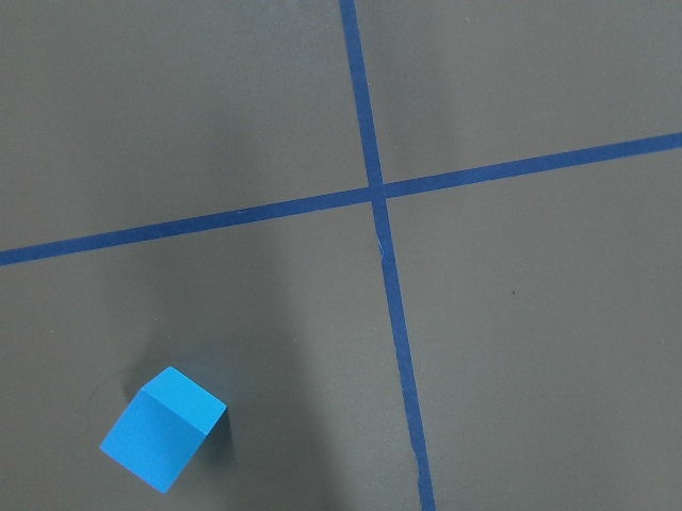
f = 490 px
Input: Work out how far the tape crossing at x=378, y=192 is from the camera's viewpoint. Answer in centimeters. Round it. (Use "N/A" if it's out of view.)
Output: 35 cm
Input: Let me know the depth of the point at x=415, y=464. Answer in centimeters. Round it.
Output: 36 cm
